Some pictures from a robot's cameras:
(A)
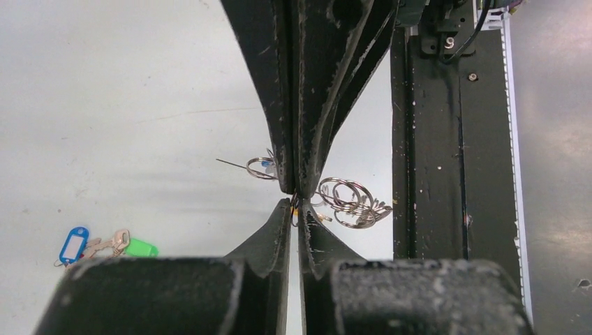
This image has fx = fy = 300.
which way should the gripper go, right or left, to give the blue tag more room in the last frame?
right

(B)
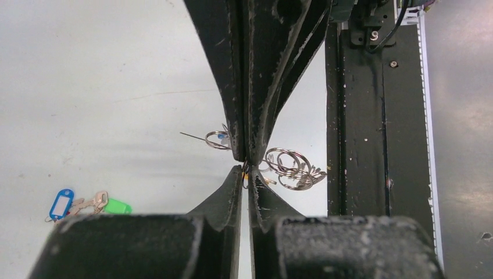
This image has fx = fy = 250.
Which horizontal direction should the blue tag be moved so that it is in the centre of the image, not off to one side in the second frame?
right

